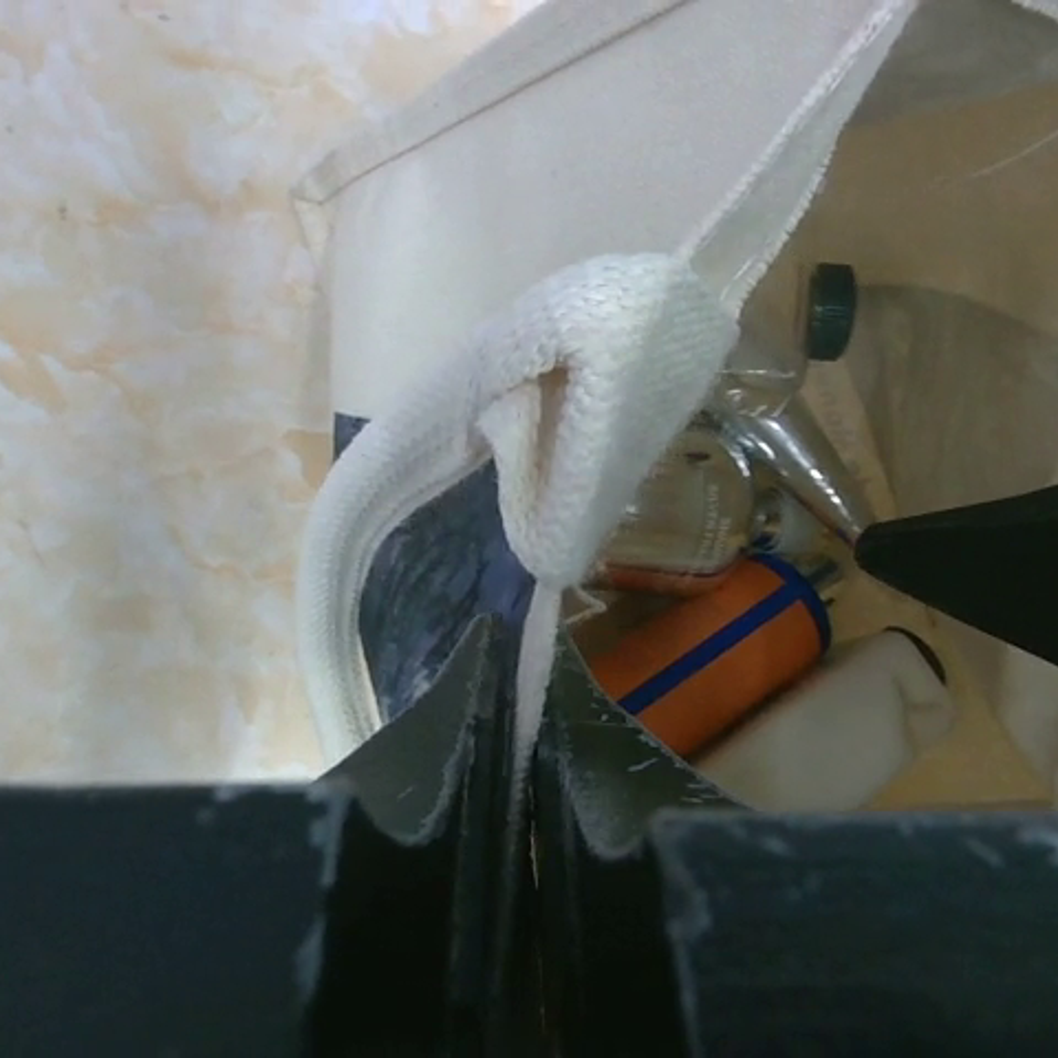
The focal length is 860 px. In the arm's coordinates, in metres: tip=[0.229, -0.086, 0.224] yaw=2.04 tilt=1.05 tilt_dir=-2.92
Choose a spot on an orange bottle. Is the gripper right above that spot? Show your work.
Orange bottle: pixel (710, 660)
Spot straight below the gripper: (324, 643)
Gap right in the image ~ 0.144 m
Gap up in the image ~ -0.008 m
Image right, in the arm's axes = (cos(yaw), sin(yaw)) = (cos(2.04), sin(2.04)) = (-0.452, 0.892)
Image up, in the arm's axes = (-sin(yaw), cos(yaw)) = (-0.892, -0.452)
Move = gap right * image right + gap up * image up = 0.144 * (-0.452, 0.892) + (-0.008) * (-0.892, -0.452) = (-0.058, 0.132) m
Target = tip + move = (0.229, -0.086) + (-0.058, 0.132) = (0.171, 0.046) m
Distance to move = sqrt((-0.058)**2 + 0.132**2) = 0.144 m
Lined up (within 0.02 m)? 0.144 >= 0.02, so no
